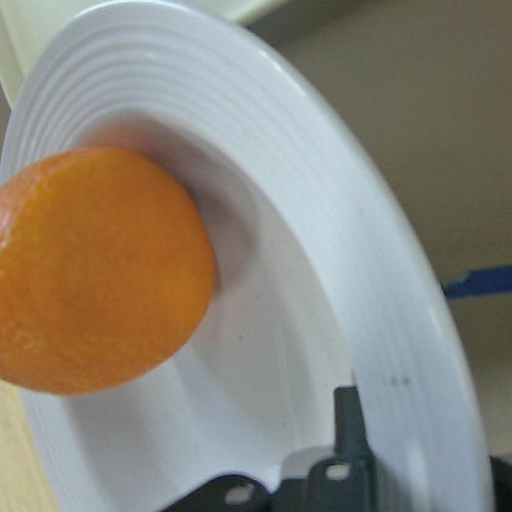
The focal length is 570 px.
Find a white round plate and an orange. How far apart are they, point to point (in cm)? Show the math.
White round plate: pixel (287, 267), depth: about 17.8 cm
Orange: pixel (80, 272), depth: about 16.3 cm
Difference across the image: about 5.9 cm
Depth difference = 17.8 - 16.3 = 1.5 cm
Distance = sqrt(difference across the image^2 + depth difference^2) = sqrt(5.9^2 + 1.5^2) = 6.1 cm
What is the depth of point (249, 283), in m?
0.192
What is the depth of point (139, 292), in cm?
17.4
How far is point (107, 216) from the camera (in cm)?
17.1
